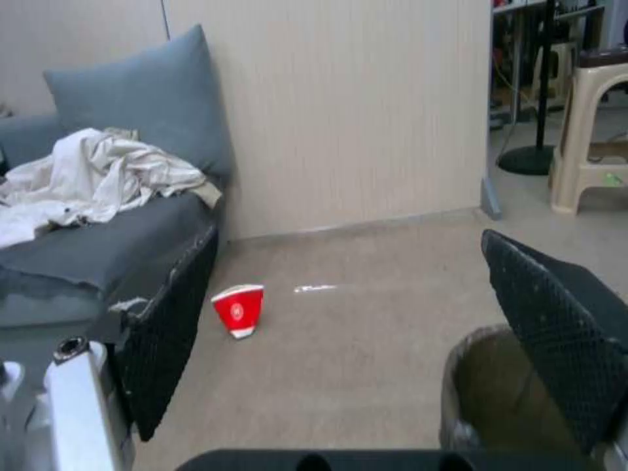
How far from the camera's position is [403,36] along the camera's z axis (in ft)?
4.16

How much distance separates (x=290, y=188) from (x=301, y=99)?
294 millimetres

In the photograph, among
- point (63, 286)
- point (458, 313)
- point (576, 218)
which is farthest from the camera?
point (576, 218)

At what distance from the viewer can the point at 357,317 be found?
95.6 cm

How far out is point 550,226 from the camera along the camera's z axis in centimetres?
121.9

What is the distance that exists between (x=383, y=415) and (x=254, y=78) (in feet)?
3.59

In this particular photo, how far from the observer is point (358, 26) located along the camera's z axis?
1.26m

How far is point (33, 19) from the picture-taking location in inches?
51.06

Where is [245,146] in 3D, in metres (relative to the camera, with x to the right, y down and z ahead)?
(-0.299, -0.307, 1.407)

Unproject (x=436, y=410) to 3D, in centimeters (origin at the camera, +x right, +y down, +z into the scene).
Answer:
(25.8, 27.0, 67.5)

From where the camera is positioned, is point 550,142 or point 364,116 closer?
point 364,116

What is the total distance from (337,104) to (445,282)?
2.284 ft

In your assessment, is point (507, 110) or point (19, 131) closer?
point (19, 131)

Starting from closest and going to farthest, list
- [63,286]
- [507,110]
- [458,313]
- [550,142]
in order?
[63,286] → [458,313] → [550,142] → [507,110]

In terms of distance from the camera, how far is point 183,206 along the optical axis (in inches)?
42.65

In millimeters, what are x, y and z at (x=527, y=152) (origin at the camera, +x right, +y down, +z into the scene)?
(1254, -385, 1862)

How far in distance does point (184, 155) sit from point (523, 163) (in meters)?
1.75

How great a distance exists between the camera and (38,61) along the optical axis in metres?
1.34

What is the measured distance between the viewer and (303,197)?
1463 millimetres

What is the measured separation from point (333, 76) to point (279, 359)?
895 millimetres

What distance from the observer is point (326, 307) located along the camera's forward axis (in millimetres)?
1013

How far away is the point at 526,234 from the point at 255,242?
1109 millimetres

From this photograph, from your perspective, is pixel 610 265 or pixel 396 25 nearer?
pixel 610 265
